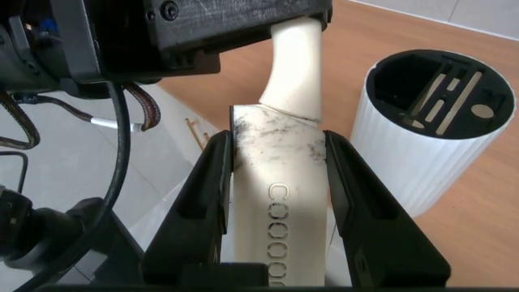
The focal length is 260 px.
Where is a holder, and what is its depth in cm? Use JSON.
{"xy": [429, 162], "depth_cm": 28.6}
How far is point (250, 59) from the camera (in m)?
0.74
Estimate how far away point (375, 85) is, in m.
0.34
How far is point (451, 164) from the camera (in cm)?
29.1
